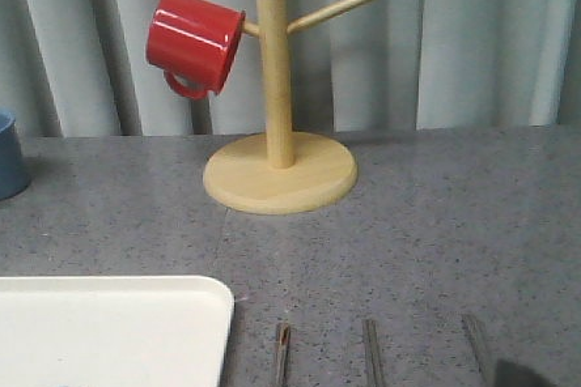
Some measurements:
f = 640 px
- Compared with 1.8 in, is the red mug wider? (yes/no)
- yes
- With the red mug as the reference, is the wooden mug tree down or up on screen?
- down
